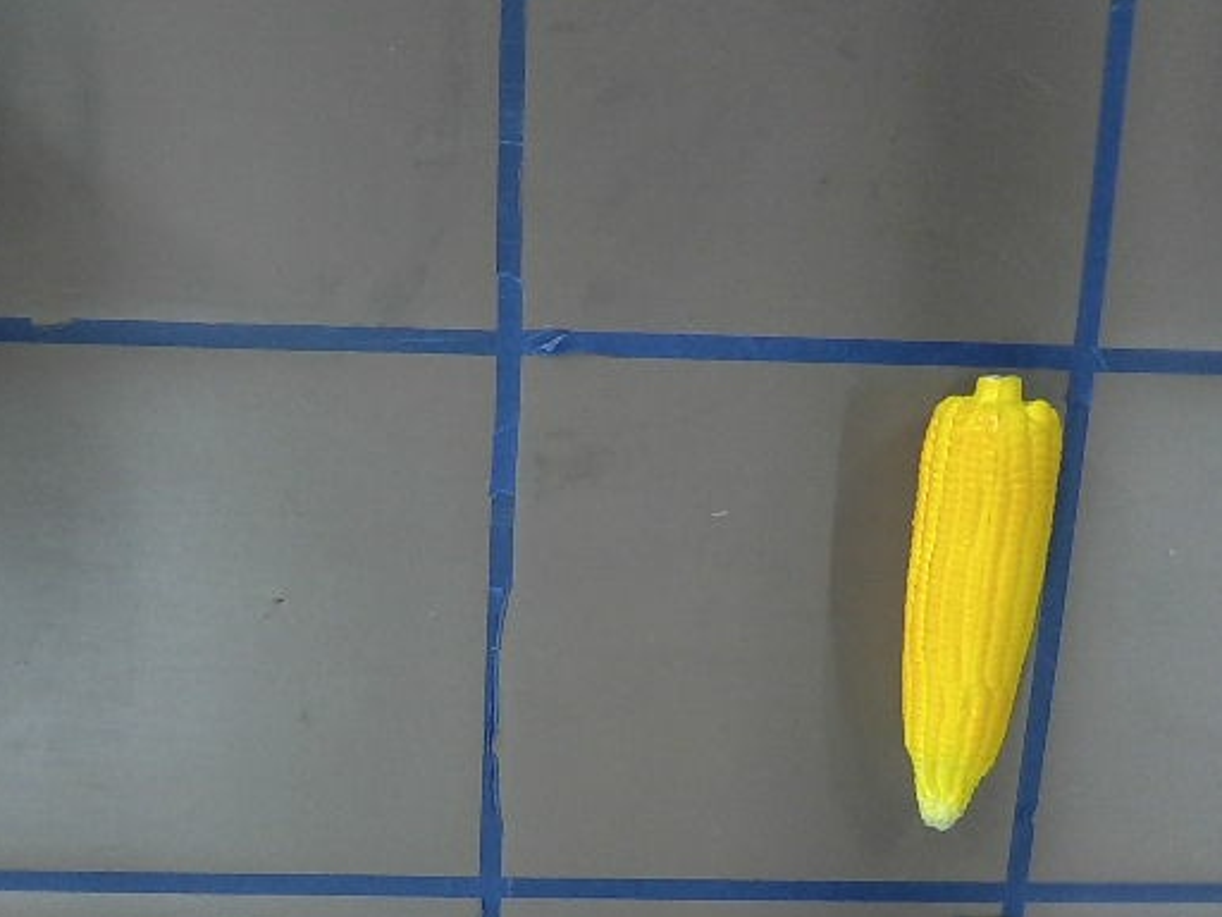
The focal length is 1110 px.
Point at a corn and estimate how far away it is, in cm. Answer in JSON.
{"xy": [989, 464], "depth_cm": 41.5}
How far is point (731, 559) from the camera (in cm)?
46.9
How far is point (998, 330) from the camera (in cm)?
45.2
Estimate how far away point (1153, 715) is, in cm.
48.9
